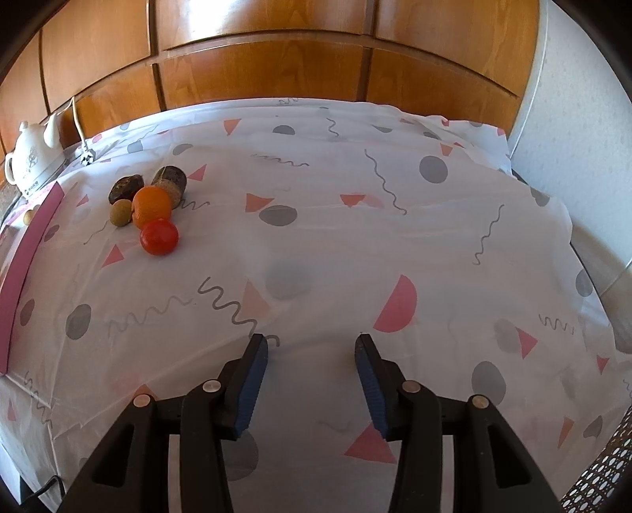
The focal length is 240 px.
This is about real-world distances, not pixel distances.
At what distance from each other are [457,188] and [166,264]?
268 millimetres

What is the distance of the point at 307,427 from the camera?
99mm

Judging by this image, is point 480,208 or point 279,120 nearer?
point 480,208

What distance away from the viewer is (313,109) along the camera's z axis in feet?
1.102

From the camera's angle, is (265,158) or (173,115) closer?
(265,158)

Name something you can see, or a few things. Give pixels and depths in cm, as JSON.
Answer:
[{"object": "patterned tablecloth", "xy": [356, 236], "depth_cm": 17.9}]

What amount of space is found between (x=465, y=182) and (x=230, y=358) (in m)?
0.256

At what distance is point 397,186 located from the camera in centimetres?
21.8

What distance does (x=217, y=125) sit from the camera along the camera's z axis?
26.8cm

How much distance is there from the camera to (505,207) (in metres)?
0.182

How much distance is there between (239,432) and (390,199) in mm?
214

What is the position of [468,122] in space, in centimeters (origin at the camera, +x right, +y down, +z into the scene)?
(27.2, -26.6, 29.0)

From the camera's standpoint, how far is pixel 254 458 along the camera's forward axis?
3.42 inches

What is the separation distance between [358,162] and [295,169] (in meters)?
0.066

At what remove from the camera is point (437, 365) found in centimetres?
12.0

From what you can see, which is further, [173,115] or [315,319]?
[173,115]

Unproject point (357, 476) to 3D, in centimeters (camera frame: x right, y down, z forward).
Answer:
(2.2, 9.4, 8.4)

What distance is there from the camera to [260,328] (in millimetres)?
132
